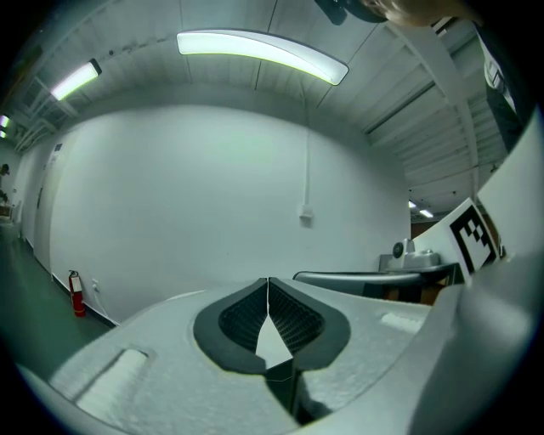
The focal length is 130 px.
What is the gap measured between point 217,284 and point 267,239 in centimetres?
45.9

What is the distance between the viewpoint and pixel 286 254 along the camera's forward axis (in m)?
0.897

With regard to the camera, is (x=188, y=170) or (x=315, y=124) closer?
(x=188, y=170)

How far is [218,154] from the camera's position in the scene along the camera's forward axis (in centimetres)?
86.9

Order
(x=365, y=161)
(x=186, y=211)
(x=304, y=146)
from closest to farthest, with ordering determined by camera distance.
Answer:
(x=186, y=211) → (x=304, y=146) → (x=365, y=161)

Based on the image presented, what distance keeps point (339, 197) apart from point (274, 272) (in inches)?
33.48

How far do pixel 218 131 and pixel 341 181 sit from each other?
1.166m

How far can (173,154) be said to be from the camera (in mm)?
784

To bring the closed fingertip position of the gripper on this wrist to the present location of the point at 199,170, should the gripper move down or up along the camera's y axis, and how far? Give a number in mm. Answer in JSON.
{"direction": "up", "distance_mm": 386}

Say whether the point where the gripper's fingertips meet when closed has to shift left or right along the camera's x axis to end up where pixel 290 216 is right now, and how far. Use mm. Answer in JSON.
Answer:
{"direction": "right", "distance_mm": 129}

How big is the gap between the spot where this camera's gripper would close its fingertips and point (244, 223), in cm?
77.1

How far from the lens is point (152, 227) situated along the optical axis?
69.8 cm

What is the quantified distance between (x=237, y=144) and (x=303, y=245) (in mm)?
933

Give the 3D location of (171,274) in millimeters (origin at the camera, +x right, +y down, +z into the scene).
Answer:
(-680, 397, 694)

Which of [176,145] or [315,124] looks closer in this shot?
[176,145]

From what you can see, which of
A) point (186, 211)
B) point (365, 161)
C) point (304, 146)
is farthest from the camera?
point (365, 161)

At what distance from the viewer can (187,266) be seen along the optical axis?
28.80 inches

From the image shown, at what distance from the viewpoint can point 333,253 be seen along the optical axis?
0.992 meters

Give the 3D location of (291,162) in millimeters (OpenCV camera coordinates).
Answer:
(167, -443, 1000)

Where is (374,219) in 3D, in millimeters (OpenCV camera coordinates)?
(1109, 34, 1169)

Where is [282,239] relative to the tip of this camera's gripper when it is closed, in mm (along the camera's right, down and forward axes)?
(70, 109, 794)

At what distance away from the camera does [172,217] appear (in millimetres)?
744

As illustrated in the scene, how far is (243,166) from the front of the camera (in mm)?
903

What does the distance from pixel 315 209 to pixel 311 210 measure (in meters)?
0.079

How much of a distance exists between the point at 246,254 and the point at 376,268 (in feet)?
4.559

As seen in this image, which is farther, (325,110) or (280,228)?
(325,110)

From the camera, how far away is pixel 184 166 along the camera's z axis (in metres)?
0.800
